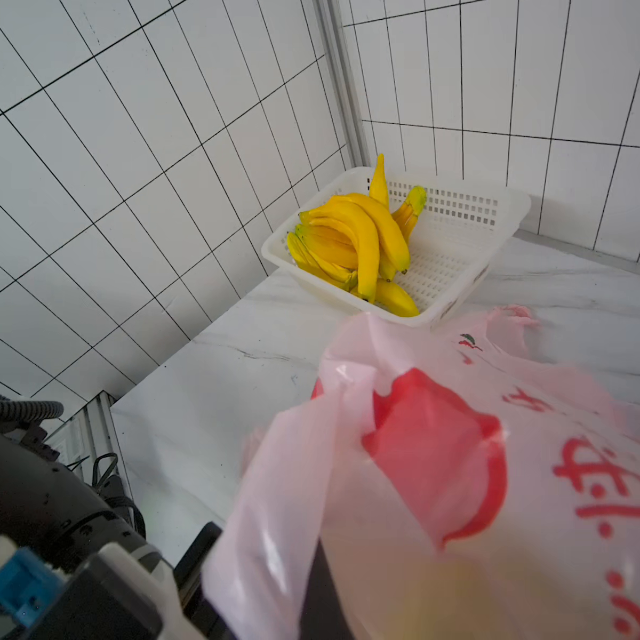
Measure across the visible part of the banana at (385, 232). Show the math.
Real size ≈ 14.6 cm
Opposite edges: (348, 195), (410, 256)
Size in pixels = √((410 − 348)² + (256 − 195)²) = 87 px
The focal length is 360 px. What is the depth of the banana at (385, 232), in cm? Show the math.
Depth = focal length × real size / size in pixels = 360 × 14.6 / 87 = 60.4 cm
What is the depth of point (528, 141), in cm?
51.7
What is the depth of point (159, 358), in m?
0.763
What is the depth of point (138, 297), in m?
0.687
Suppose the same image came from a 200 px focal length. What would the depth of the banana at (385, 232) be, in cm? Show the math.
Depth = focal length × real size / size in pixels = 200 × 14.6 / 87 = 33.6 cm
